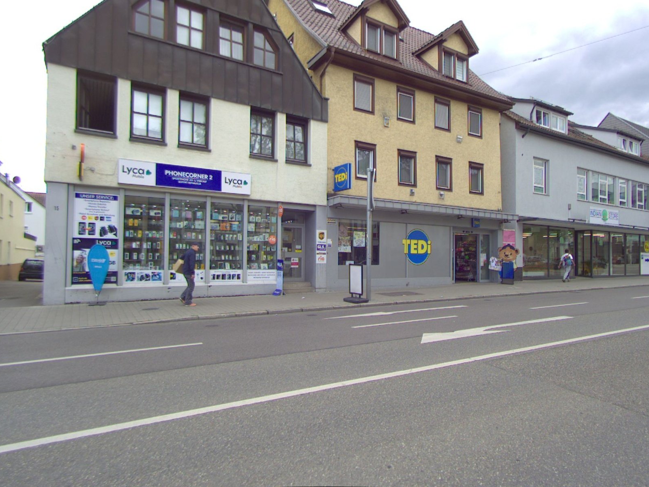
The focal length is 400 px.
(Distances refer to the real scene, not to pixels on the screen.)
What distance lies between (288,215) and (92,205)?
7.78m

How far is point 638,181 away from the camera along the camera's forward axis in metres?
29.1

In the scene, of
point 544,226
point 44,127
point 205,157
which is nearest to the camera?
point 44,127

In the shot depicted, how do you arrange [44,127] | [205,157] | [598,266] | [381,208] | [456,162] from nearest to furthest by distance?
[44,127] → [205,157] → [381,208] → [456,162] → [598,266]

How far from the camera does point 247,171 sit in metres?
13.5

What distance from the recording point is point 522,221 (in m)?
22.1

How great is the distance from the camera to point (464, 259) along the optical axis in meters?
21.8

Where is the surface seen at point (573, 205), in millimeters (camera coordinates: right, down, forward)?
(15150, -2202, 24145)

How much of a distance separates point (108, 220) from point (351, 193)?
8.59 metres

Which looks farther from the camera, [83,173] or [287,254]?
[287,254]

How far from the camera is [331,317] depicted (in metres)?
9.20

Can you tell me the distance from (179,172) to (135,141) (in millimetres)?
1473

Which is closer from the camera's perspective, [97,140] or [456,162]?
[97,140]

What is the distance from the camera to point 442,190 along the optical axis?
18.5 m

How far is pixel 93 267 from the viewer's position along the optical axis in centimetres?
1112

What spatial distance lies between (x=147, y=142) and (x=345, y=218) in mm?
7666

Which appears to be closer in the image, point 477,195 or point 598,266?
point 477,195

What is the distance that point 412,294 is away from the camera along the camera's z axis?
1398cm

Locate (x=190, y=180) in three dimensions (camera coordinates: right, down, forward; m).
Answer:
(-4.19, -1.90, 12.57)

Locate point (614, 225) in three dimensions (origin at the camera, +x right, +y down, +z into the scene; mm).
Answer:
(18255, -1084, 24892)

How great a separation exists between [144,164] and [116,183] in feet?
3.05

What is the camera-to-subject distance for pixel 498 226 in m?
20.5

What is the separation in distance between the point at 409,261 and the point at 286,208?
5889 mm
